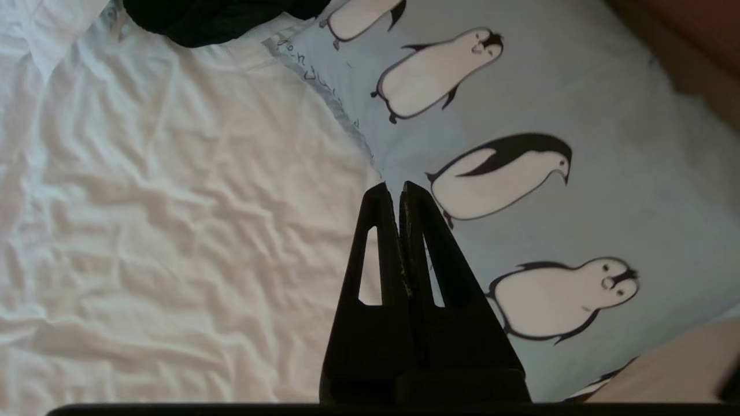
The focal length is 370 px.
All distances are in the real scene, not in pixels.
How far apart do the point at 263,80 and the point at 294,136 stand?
0.105 m

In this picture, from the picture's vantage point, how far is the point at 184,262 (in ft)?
1.561

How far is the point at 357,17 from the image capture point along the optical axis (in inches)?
15.82

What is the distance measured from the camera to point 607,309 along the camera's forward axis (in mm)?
302

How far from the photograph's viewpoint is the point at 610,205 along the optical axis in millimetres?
300

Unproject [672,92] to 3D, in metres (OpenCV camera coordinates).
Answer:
(0.273, -0.106, 0.329)

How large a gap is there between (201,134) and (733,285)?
23.89 inches

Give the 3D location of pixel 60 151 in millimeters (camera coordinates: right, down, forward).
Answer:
(-446, -84, 526)

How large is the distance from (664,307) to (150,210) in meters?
0.581

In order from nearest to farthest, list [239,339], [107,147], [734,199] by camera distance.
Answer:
1. [734,199]
2. [239,339]
3. [107,147]

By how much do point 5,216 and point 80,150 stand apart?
13.0 cm

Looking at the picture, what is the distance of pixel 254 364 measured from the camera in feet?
1.442

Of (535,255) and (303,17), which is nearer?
(535,255)

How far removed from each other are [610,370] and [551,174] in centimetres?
18.3

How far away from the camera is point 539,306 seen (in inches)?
12.34

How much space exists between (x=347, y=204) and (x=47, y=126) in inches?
18.30

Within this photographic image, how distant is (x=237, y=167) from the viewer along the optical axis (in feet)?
1.659

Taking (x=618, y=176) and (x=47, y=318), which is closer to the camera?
(x=618, y=176)

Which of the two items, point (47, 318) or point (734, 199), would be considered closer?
point (734, 199)

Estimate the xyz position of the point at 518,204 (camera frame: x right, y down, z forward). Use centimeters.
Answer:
(12.8, -0.4, 31.8)

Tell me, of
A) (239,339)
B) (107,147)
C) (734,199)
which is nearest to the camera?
(734,199)

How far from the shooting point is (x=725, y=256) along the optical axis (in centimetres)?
29.3

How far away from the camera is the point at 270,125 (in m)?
0.518
